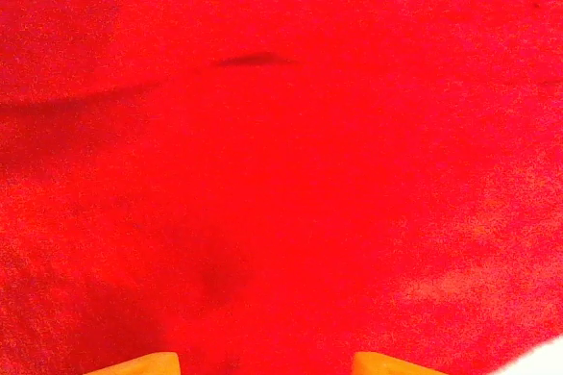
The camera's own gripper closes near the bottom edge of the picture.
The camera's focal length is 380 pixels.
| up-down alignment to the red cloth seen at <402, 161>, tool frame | 0.04 m up. |
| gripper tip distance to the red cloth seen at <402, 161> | 0.09 m. |
